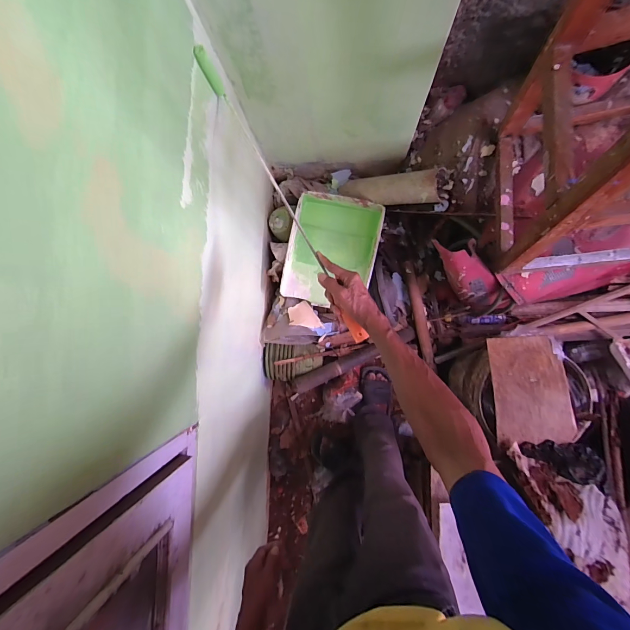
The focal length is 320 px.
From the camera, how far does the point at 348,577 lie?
58.3 cm

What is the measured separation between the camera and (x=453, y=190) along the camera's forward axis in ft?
3.084

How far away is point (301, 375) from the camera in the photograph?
1.146m

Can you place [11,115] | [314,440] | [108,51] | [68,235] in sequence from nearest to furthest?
[11,115], [68,235], [108,51], [314,440]

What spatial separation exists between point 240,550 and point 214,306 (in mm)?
757

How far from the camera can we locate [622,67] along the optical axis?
0.723m

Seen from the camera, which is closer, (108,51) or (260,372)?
(108,51)

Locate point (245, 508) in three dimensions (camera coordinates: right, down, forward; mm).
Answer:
(-218, 604, 1009)

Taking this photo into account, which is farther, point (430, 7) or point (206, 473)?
point (206, 473)

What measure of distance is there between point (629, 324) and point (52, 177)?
1493 mm

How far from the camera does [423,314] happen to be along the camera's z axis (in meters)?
1.172

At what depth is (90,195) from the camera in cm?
36.3

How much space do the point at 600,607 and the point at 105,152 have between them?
2.028 ft

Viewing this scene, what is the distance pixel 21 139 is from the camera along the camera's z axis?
281mm

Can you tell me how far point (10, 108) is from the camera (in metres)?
0.272

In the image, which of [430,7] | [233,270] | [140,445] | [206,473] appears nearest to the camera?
[140,445]

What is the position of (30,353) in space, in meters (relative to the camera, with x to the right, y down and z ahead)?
(-0.262, 0.036, 0.298)

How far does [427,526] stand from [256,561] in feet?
1.083

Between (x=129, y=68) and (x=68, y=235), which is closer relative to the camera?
(x=68, y=235)

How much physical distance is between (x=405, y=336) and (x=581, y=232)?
59.0 cm

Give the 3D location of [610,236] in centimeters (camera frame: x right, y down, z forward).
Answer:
(78.8, -20.9, 86.2)

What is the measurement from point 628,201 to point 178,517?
0.884 m

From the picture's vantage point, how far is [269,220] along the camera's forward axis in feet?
3.696
